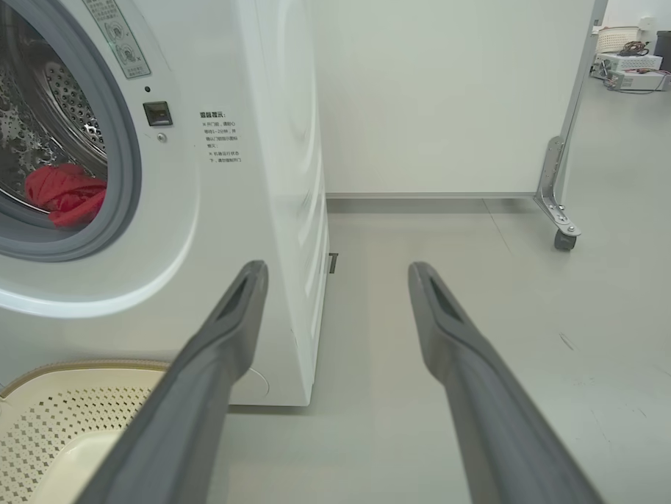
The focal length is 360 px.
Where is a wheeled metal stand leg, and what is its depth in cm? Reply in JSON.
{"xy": [567, 230], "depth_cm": 84.1}
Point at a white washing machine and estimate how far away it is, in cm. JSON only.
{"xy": [133, 76], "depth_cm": 30.2}
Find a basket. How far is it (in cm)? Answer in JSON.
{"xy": [67, 407], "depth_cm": 51.6}
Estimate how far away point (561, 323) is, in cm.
68.4
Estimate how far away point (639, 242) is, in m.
0.872
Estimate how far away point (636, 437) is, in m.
0.496
